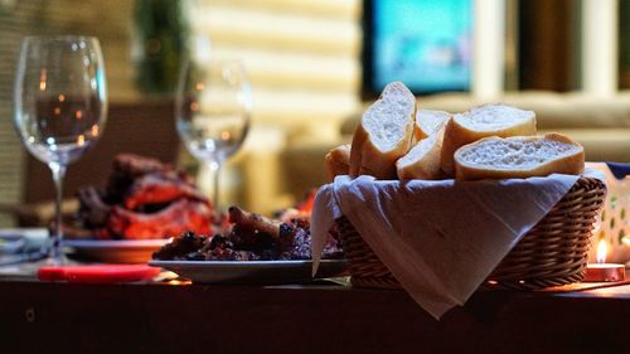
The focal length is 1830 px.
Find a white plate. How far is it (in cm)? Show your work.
Position in the image: (252, 270)
Opposite edges: (149, 262), (345, 270)
Size in pixels = √((345 − 149)² + (270 − 262)²) = 196 px
Real size ≈ 18.1 cm
Depth = focal length × real size ÷ size in pixels = 1830 × 18.1 ÷ 196 = 169.0 cm
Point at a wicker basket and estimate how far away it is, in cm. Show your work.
Position in the image: (526, 260)
Opposite edges: (352, 270), (589, 234)
Size in pixels = √((589 − 352)² + (270 − 234)²) = 240 px
Real size ≈ 20.2 cm
Depth = focal length × real size ÷ size in pixels = 1830 × 20.2 ÷ 240 = 154.0 cm
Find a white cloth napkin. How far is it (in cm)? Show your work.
Position in the image: (437, 228)
Opposite edges: (311, 233), (601, 178)
Size in pixels = √((601 − 311)² + (233 − 178)²) = 295 px
Real size ≈ 24.7 cm
Depth = focal length × real size ÷ size in pixels = 1830 × 24.7 ÷ 295 = 153.2 cm
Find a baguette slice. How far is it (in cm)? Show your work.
Position in the image: (519, 158)
Opposite edges: (455, 161), (584, 153)
Size in pixels = √((584 − 455)² + (161 − 153)²) = 129 px
Real size ≈ 10.9 cm
Depth = focal length × real size ÷ size in pixels = 1830 × 10.9 ÷ 129 = 154.6 cm
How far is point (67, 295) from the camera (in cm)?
180.7
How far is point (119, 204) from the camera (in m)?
2.23
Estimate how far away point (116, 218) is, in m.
2.17
